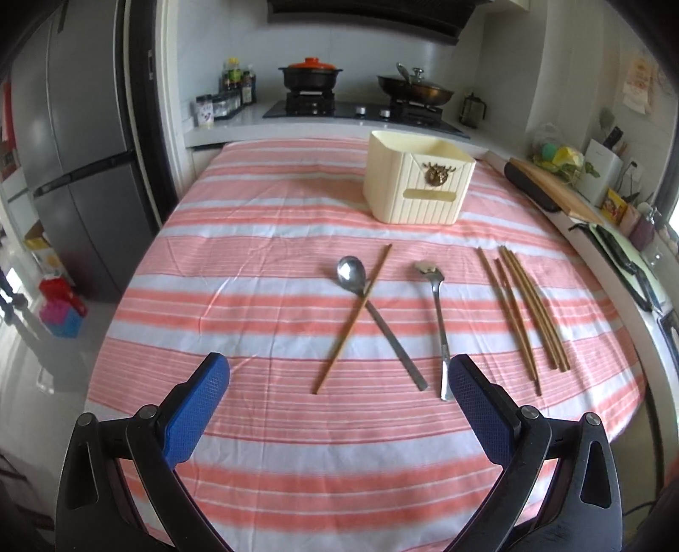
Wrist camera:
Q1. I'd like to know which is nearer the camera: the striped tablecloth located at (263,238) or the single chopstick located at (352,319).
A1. The single chopstick.

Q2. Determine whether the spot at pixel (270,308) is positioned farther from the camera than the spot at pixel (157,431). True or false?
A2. True.

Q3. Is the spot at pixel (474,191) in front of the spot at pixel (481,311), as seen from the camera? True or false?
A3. False.

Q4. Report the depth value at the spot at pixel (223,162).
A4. 0.566 m.

